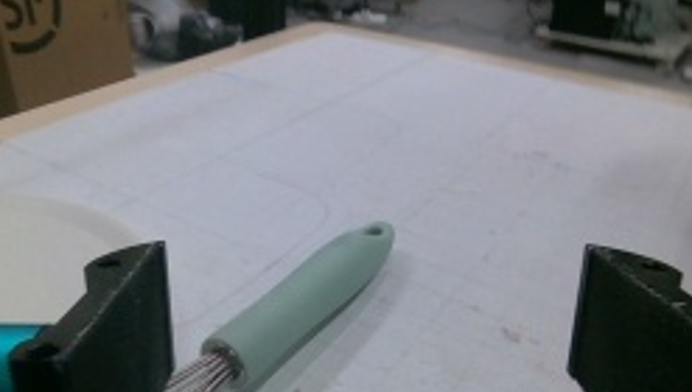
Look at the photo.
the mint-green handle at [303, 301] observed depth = 0.229 m
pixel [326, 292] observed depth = 0.239 m
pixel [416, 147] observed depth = 0.430 m
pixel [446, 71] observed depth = 0.611 m
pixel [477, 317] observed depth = 0.261 m
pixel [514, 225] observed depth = 0.338 m
